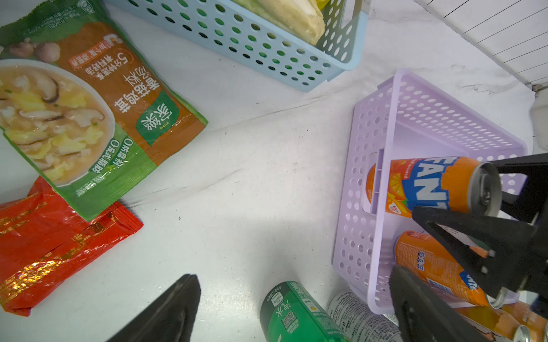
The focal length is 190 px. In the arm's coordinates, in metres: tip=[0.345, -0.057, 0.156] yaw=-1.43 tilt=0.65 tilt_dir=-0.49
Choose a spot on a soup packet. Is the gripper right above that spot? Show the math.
Soup packet: at (94, 120)
Spot straight below the gripper: (233, 223)
Gap right in the image ≈ -0.120 m
Gap up in the image ≈ 0.095 m
Image right, in the arm's axes = (cos(yaw), sin(yaw)) = (cos(-1.43), sin(-1.43)) = (0.140, -0.990)
Image up, in the arm's axes = (-sin(yaw), cos(yaw)) = (0.990, 0.140)
Move = gap right · image right + gap up · image up = -0.120 · (0.140, -0.990) + 0.095 · (0.990, 0.140) = (0.077, 0.132) m
Target = tip + move = (0.345, -0.057) + (0.077, 0.132) = (0.422, 0.075) m
Length of the move = √(0.077² + 0.132²) = 0.153 m
Lined up (within 0.02 m)? 0.153 ≥ 0.02, so no
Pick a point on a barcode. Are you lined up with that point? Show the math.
Barcode: at (438, 285)
Spot straight below the gripper: (233, 223)
Gap right in the image ≈ 0.247 m
Gap up in the image ≈ -0.081 m
Image right, in the arm's axes = (cos(yaw), sin(yaw)) = (cos(-1.43), sin(-1.43)) = (0.140, -0.990)
Image up, in the arm's axes = (-sin(yaw), cos(yaw)) = (0.990, 0.140)
Move = gap right · image right + gap up · image up = 0.247 · (0.140, -0.990) + (-0.081) · (0.990, 0.140) = (-0.046, -0.256) m
Target = tip + move = (0.345, -0.057) + (-0.046, -0.256) = (0.299, -0.313) m
Length of the move = √((-0.046)² + (-0.256)²) = 0.260 m
Lined up (within 0.02 m)? 0.260 ≥ 0.02, so no
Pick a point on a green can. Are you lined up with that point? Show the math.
Green can: at (295, 319)
Spot straight below the gripper: (233, 223)
Gap right in the image ≈ 0.047 m
Gap up in the image ≈ -0.076 m
Image right, in the arm's axes = (cos(yaw), sin(yaw)) = (cos(-1.43), sin(-1.43)) = (0.140, -0.990)
Image up, in the arm's axes = (-sin(yaw), cos(yaw)) = (0.990, 0.140)
Move = gap right · image right + gap up · image up = 0.047 · (0.140, -0.990) + (-0.076) · (0.990, 0.140) = (-0.069, -0.057) m
Target = tip + move = (0.345, -0.057) + (-0.069, -0.057) = (0.276, -0.114) m
Length of the move = √((-0.069)² + (-0.057)²) = 0.089 m
Lined up (within 0.02 m)? 0.089 ≥ 0.02, so no
